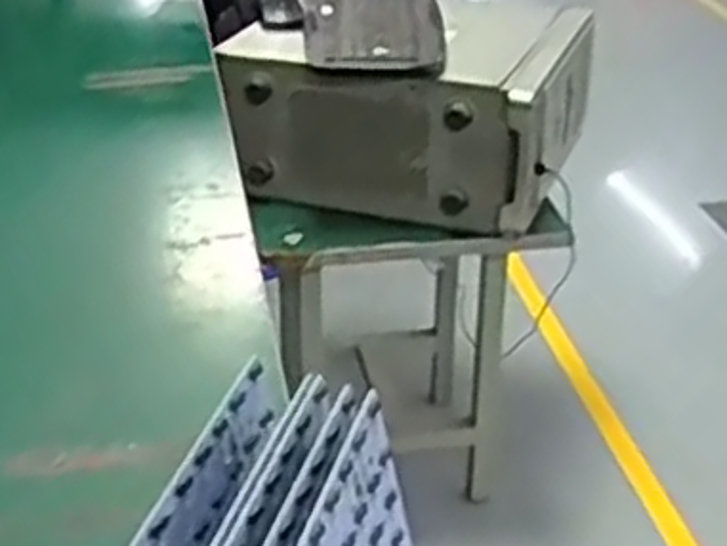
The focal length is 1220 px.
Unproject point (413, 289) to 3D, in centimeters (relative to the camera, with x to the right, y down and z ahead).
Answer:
(7.5, 2.4, 184.1)

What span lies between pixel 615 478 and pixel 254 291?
0.856 metres

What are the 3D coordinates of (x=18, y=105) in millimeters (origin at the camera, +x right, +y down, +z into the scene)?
(-317, -153, 1106)

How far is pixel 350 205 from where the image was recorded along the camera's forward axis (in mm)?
1437

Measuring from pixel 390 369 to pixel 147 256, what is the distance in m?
0.919

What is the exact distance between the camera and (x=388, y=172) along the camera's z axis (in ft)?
4.622

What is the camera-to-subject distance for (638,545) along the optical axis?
147.4 centimetres

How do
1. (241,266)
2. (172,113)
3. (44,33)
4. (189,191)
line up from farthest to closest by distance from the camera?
(44,33)
(172,113)
(189,191)
(241,266)

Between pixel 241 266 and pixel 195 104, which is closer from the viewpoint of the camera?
pixel 241 266

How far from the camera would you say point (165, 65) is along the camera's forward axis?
1.174 metres

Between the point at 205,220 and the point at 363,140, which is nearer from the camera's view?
the point at 205,220

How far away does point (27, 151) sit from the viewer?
1.029 meters

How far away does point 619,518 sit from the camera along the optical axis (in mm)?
1502

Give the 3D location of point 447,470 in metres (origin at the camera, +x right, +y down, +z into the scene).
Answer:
(0.111, 0.262, 1.626)

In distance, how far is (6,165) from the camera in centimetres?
100.8

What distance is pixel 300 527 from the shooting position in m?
0.444

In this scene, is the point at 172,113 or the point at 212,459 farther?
the point at 172,113

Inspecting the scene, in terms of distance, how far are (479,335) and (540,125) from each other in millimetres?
350

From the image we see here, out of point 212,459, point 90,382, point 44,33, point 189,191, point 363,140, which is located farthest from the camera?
point 363,140

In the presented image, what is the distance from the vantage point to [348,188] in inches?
56.49

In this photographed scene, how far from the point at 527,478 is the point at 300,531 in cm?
115.7

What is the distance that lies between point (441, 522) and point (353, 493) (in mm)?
1180

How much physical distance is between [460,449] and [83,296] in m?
0.839
